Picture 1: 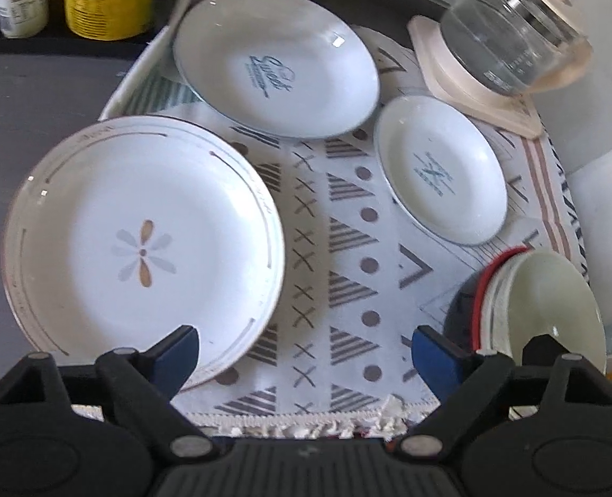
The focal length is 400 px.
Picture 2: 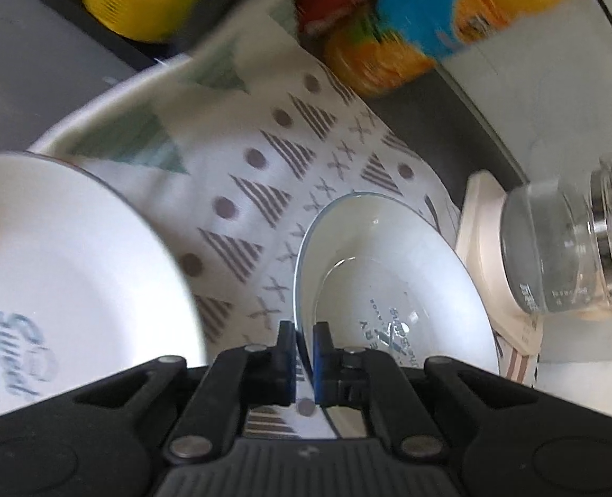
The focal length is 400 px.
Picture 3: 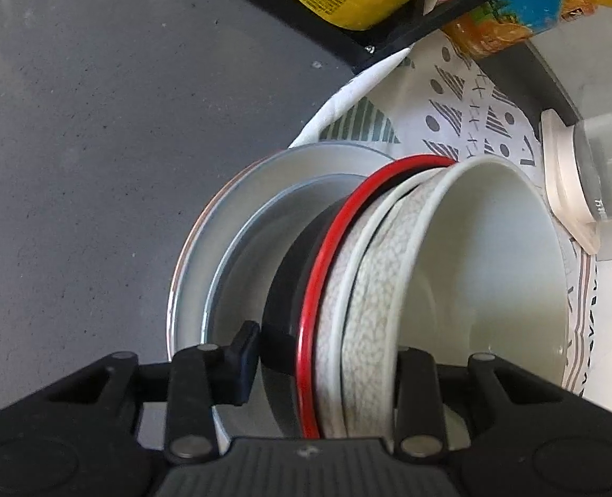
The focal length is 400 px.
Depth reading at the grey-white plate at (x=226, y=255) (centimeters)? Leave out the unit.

16.3

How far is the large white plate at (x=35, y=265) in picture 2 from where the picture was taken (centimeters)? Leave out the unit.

17.7

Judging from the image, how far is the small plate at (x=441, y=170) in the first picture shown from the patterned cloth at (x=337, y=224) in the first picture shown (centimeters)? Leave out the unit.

14.7

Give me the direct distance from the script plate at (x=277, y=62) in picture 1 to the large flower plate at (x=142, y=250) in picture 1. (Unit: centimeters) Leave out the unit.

22.8

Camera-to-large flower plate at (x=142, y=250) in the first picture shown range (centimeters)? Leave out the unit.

26.1

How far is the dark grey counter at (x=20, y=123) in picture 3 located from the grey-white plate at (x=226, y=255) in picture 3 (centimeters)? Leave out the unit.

13.1

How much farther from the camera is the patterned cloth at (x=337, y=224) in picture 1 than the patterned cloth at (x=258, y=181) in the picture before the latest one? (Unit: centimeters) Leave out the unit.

5.9

